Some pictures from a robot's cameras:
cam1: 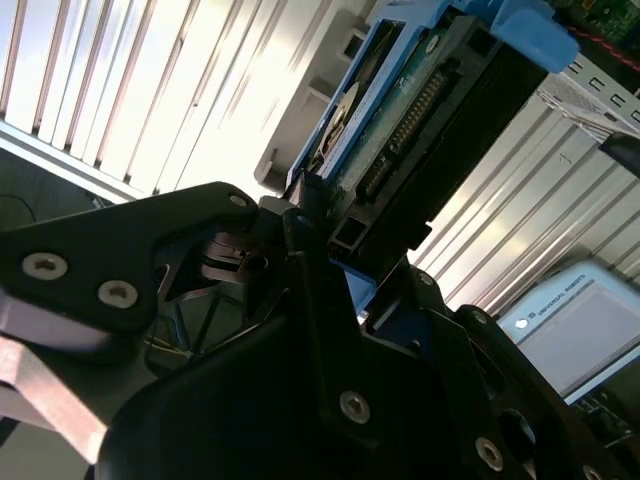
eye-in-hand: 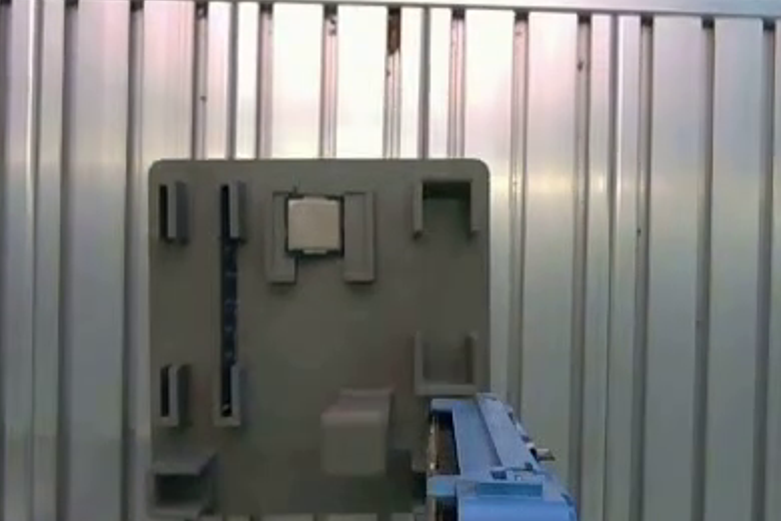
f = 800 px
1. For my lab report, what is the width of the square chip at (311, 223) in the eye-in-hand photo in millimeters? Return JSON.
{"value_mm": 32}
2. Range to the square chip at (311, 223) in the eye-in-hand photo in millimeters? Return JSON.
{"value_mm": 477}
